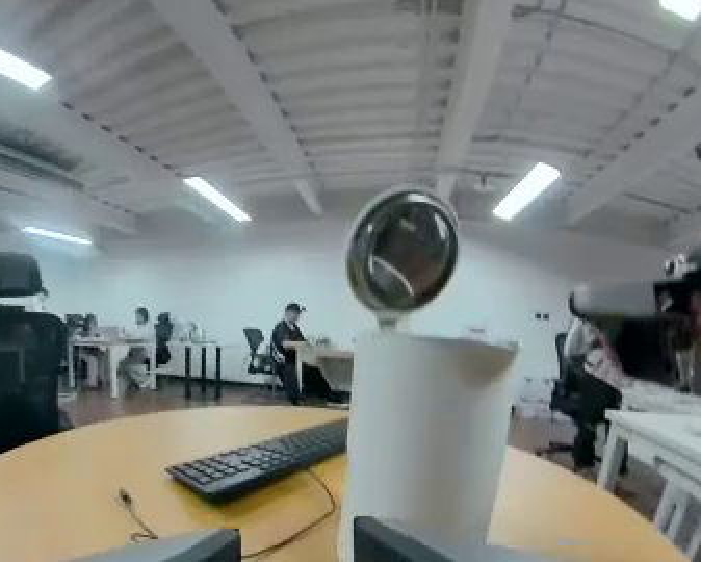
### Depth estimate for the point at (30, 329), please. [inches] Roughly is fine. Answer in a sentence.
Looking through the camera, the point at (30, 329) is about 28 in away.

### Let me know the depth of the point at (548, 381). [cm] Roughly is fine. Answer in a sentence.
Along the camera's viewing axis, the point at (548, 381) is 377 cm out.

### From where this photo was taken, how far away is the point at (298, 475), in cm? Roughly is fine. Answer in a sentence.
The camera is separated from the point at (298, 475) by 40 cm.

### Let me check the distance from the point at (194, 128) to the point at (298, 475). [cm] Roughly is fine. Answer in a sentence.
The point at (194, 128) and the point at (298, 475) sit about 331 cm from each other.

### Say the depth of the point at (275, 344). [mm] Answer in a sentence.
From the viewpoint of this photo, the point at (275, 344) is 3499 mm away.

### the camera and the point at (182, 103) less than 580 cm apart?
yes

